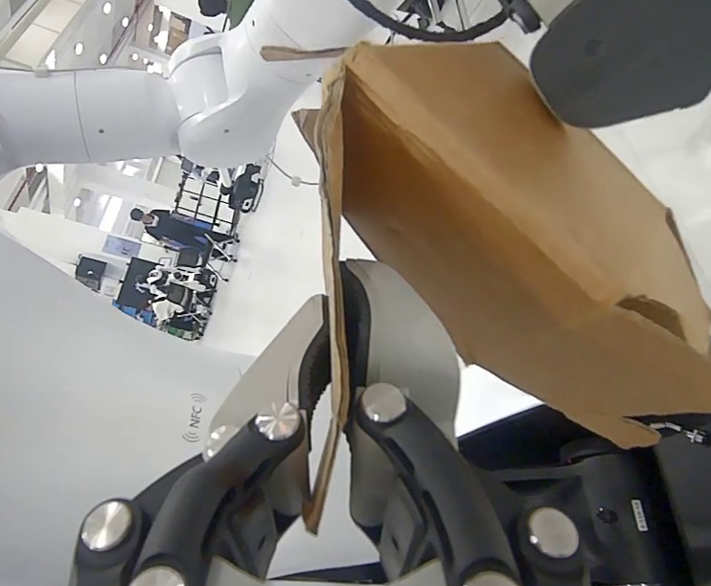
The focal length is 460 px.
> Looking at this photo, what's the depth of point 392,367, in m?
0.102 metres
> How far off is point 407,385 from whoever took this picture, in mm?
101 millimetres
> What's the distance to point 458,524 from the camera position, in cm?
6.8 centimetres
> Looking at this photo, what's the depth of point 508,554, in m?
0.064 metres
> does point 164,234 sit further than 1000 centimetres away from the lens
No
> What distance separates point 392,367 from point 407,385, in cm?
0.5 centimetres
